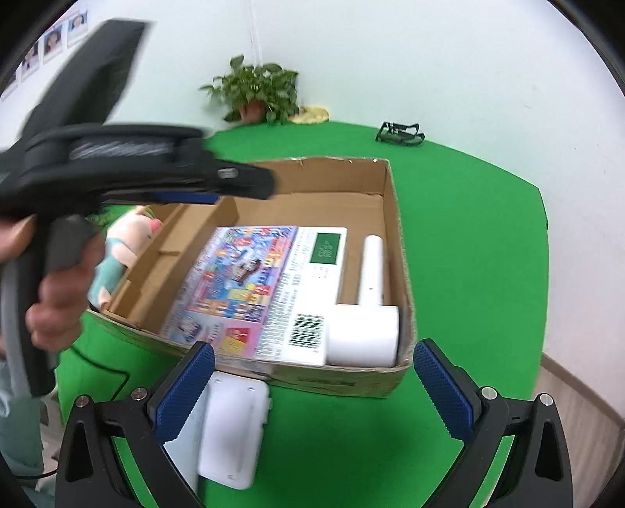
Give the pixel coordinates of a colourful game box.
<250, 285>
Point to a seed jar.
no seed jar visible
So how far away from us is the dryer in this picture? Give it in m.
0.217 m
